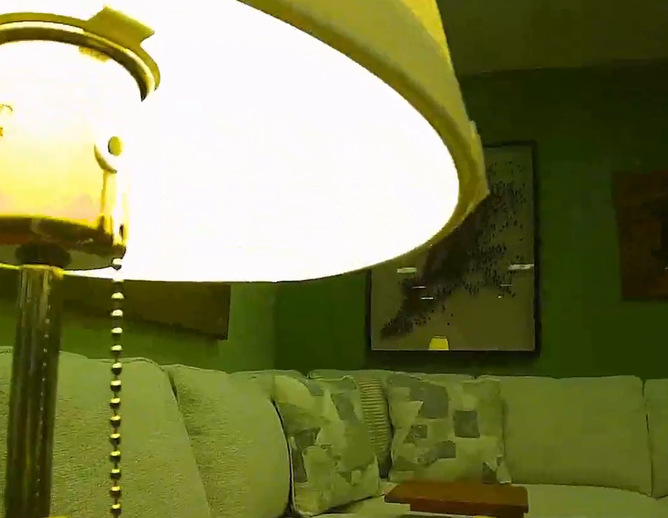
In three-dimensional space, how far apart are the spot at pixel <496, 399> and the spot at pixel <603, 300> (m)?
Answer:
0.78 m
From the camera, how far is the spot at pixel <603, 300> (m)?
Answer:
2.78 m
Please tell me the depth of the spot at pixel <620, 303> as seen from the camera. Measure in m.
Answer:
2.77 m
Judging by depth only, is the spot at pixel <310, 503> nearer to the viewer than the spot at pixel <496, 399>?
Answer:
yes
Please tell me the depth of the spot at pixel <484, 323> as seen from the camera. Measure in m.
Answer:
2.84 m
